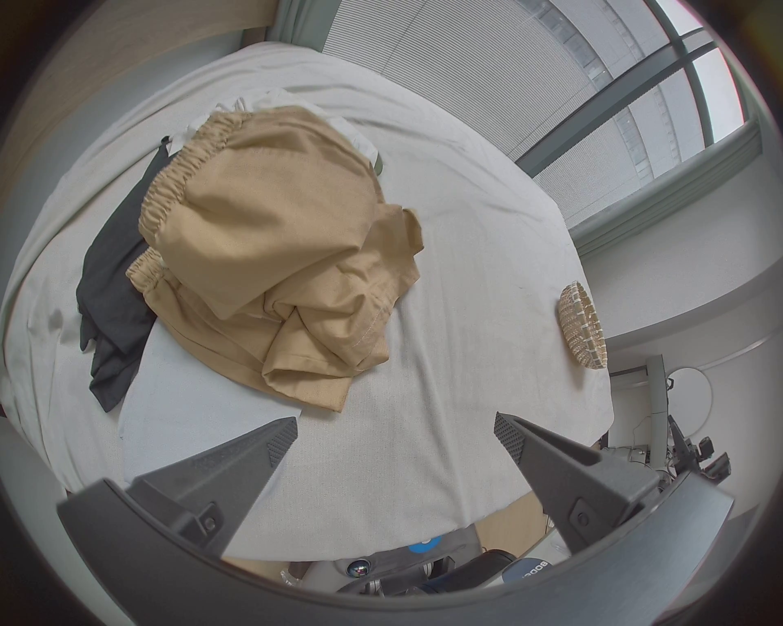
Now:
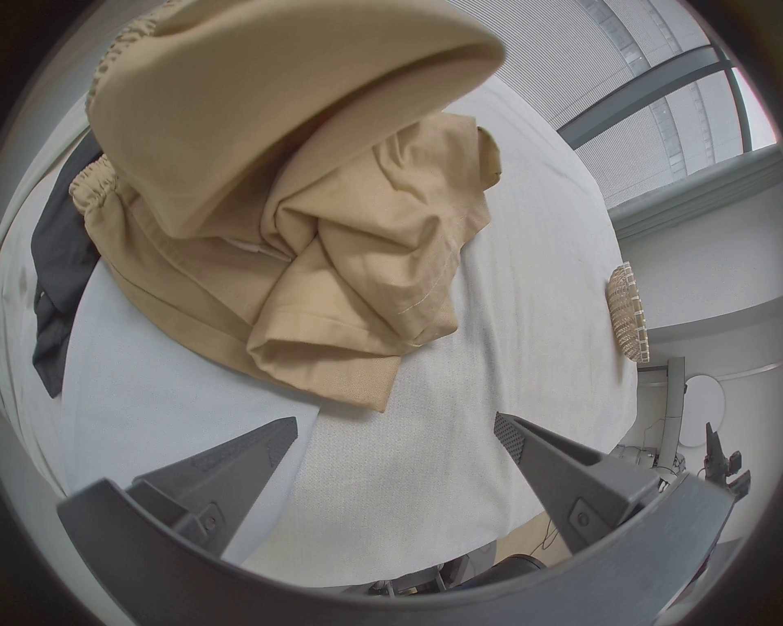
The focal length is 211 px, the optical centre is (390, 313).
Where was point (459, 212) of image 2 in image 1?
[394, 275]
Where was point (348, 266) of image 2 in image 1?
[313, 328]
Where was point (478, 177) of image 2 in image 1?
[408, 247]
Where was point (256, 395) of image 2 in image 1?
[264, 402]
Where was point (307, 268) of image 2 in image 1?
[291, 329]
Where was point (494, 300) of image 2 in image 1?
[425, 334]
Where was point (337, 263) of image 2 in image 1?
[307, 325]
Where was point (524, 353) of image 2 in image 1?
[455, 371]
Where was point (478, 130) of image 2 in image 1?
[405, 212]
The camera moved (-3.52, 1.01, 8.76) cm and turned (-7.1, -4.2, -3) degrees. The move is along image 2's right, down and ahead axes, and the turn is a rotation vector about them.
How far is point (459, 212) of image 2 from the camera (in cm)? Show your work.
Match in image 1: (394, 275)
Lens distortion: too large to triangulate
Depth by eye ≈ 17.4 cm
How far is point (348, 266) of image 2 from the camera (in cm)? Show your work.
Match in image 1: (313, 328)
Lens distortion: small
Corrected for the turn = (313, 328) rotated by (7.1, 4.2, 3) degrees = (330, 298)
Shift in y = 298 − 266 = 32 px
Pixels from centre = 298 − 313 = -15 px
Depth = (focal length × move down − pixels from centre × move ahead) / shift = (211 × 1.01 − (-15) × 8.76) / 32 = (213.11 − (-131.4)) / 32 = 344.51 / 32 = 10.8 cm
